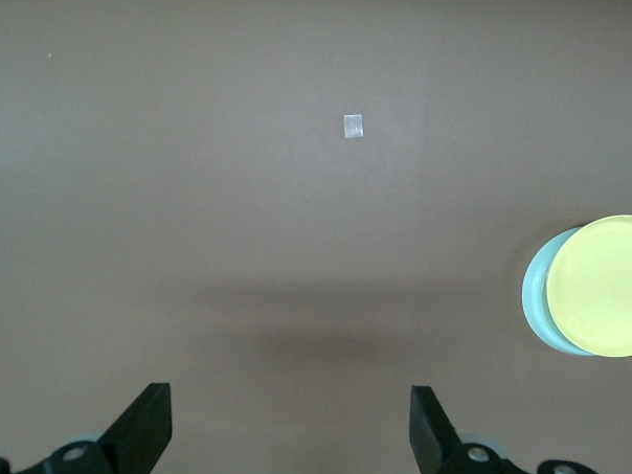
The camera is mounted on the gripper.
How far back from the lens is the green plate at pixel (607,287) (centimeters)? 50.3 cm
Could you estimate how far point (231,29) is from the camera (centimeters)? 52.4 cm
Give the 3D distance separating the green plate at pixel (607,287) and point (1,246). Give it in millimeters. 818 mm
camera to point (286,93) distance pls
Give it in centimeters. 53.2 cm
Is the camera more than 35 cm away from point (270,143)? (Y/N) Y
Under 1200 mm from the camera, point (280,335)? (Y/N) Y
